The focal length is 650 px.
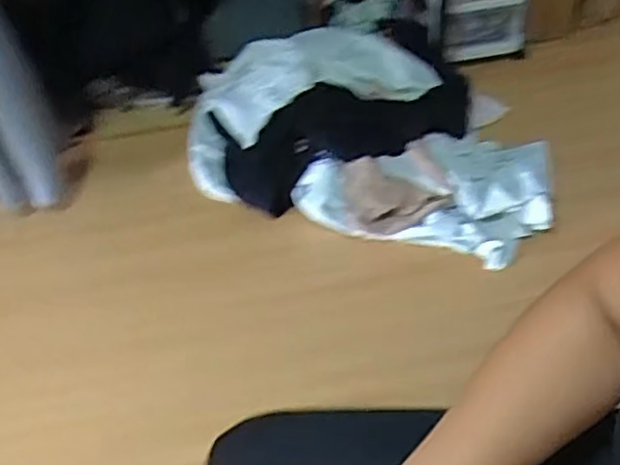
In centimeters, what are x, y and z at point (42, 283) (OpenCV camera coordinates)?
(-57.5, 10.9, 142.9)

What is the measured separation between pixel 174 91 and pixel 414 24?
0.595 metres

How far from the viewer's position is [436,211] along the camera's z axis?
1.304 m

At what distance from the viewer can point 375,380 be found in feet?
3.771

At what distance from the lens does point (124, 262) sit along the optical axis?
1.418m

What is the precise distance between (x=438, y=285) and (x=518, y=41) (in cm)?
73.6

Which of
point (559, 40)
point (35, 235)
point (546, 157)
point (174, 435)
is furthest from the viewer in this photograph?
point (559, 40)

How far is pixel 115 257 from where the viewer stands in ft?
4.697

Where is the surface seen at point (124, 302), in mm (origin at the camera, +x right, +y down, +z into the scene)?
(-377, 142, 1346)

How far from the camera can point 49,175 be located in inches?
58.31

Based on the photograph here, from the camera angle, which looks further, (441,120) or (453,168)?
(441,120)

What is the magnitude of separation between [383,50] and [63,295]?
0.880 meters

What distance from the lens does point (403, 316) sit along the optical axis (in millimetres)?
1192

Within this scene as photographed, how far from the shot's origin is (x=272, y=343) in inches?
46.73

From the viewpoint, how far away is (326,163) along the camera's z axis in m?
1.354

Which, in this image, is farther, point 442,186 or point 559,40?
point 559,40

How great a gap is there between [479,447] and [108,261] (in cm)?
116.3

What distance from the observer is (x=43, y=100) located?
4.885 feet

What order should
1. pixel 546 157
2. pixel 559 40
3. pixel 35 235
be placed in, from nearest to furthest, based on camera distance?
pixel 546 157 < pixel 35 235 < pixel 559 40

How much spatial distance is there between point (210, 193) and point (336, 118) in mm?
335

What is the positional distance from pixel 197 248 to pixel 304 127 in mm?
349

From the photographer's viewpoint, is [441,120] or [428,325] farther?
[441,120]

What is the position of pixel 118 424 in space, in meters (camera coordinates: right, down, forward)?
(-0.333, 0.334, 1.152)
